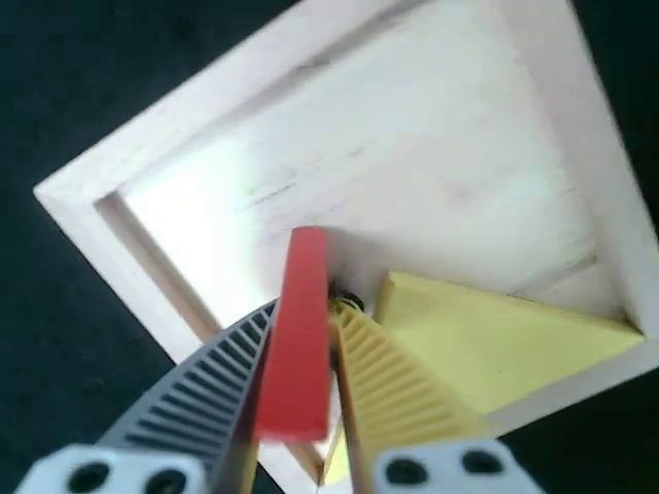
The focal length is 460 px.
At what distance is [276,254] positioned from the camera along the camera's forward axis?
155mm

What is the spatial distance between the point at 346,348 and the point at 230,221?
0.207 feet

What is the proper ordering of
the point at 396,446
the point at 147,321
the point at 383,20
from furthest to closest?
the point at 147,321 > the point at 383,20 > the point at 396,446

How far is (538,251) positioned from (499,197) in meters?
0.022

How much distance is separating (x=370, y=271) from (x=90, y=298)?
95mm

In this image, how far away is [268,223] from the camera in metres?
0.151

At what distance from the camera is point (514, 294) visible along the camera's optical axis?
0.154m

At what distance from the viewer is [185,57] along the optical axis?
13.4 cm

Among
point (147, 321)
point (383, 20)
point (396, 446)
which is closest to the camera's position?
point (396, 446)

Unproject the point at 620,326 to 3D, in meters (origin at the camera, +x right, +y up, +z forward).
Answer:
(0.093, -0.025, 0.150)

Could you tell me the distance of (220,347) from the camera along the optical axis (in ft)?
0.358

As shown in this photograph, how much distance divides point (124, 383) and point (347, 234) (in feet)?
0.318

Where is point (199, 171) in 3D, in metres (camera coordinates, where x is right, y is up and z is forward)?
(-0.041, 0.024, 0.146)

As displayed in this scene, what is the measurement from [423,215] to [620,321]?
7.5 centimetres

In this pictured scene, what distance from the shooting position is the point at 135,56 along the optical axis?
135 mm

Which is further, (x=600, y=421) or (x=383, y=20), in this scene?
(x=600, y=421)

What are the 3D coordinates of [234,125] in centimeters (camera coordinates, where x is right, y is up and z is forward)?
(-2.9, 3.7, 14.1)

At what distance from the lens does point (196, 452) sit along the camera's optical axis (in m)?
0.080

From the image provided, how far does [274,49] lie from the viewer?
13.3 centimetres

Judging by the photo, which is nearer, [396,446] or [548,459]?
[396,446]

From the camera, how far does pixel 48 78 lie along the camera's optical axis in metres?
0.137

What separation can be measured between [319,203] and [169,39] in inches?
2.51

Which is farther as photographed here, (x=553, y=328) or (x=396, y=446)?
(x=553, y=328)
